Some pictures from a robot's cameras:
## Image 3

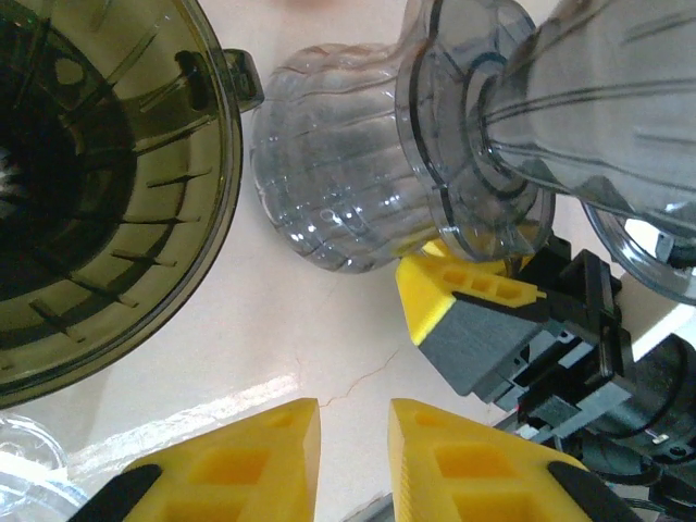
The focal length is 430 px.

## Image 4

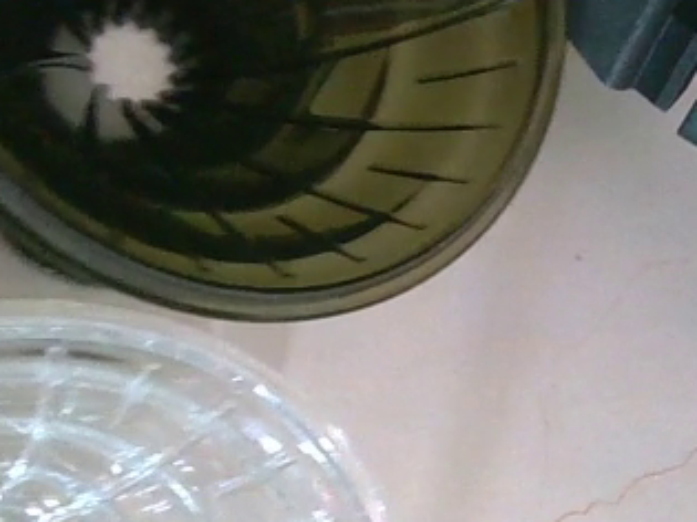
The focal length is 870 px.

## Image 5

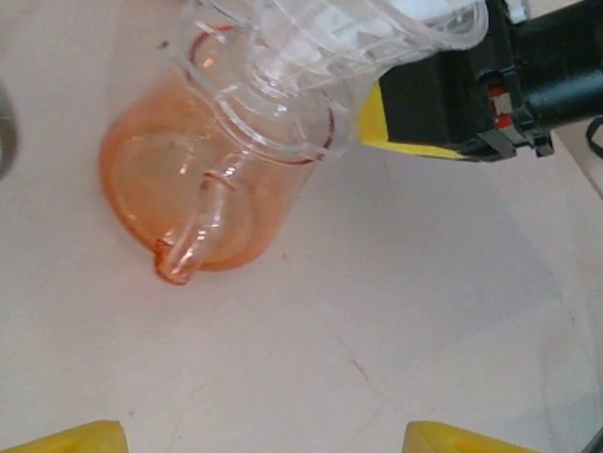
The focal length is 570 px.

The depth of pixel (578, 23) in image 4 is 192 mm.
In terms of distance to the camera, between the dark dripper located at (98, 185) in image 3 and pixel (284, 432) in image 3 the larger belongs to the dark dripper located at (98, 185) in image 3.
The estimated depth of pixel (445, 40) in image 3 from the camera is 141 mm.
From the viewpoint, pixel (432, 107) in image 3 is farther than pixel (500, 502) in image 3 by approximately 81 mm.
